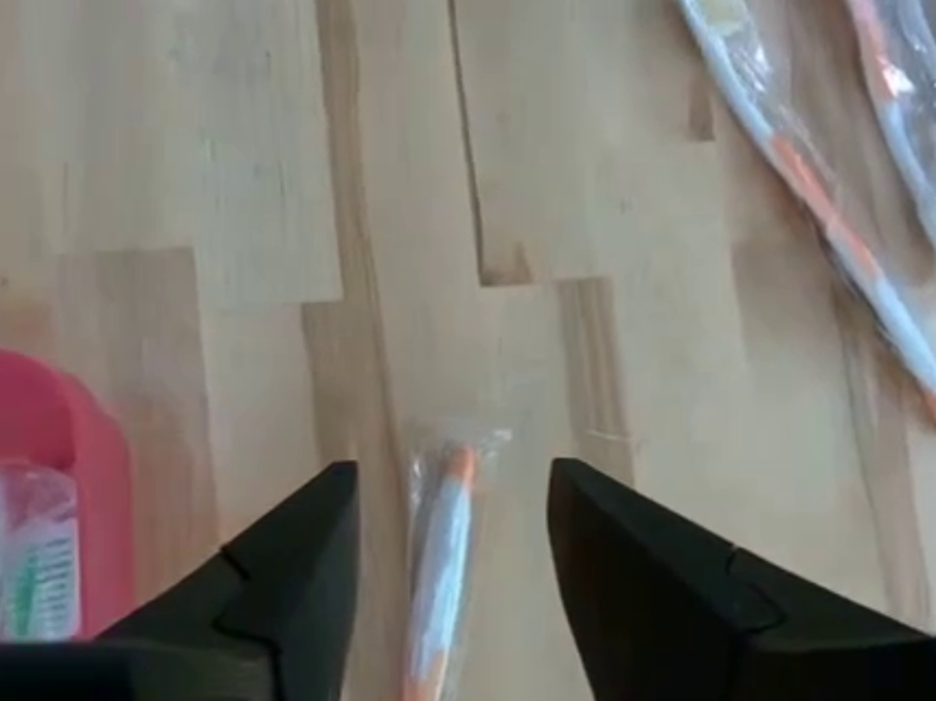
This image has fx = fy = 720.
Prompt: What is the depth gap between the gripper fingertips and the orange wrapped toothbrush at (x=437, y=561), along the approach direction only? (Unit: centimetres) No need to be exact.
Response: 8

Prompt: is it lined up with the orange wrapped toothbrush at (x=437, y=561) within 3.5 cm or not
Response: No

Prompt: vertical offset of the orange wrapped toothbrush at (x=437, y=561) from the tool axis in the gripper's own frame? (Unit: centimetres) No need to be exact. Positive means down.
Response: 7

